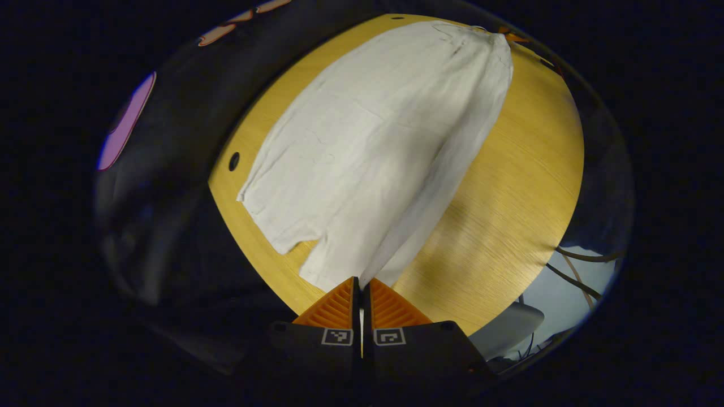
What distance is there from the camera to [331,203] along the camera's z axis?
209 millimetres

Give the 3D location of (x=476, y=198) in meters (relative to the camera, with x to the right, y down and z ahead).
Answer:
(0.122, -0.010, 0.165)

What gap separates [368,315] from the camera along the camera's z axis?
0.09m

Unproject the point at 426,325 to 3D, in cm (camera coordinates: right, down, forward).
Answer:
(3.0, 6.3, 6.4)

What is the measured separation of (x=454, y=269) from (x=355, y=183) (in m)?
0.16

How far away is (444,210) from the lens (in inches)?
6.87

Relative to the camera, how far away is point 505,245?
0.490 ft

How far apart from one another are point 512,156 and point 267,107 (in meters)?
0.42

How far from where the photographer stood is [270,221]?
240 millimetres

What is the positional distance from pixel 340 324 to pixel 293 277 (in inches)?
6.97

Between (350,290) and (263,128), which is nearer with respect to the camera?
(350,290)

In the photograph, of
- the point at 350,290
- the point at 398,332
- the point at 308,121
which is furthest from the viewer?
the point at 308,121

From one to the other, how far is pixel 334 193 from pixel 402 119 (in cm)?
13.1

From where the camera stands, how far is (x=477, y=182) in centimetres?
16.5

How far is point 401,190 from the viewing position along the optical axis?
188mm

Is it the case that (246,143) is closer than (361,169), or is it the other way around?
(361,169)

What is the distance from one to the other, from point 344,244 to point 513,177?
219mm

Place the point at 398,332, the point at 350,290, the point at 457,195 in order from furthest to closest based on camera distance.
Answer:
the point at 457,195
the point at 350,290
the point at 398,332

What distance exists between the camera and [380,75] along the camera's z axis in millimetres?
198

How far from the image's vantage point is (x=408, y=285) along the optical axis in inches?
7.10

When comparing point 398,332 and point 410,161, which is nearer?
point 398,332

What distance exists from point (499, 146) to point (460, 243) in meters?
0.14

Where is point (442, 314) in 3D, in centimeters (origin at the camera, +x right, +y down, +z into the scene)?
(9.5, 14.4, 16.3)
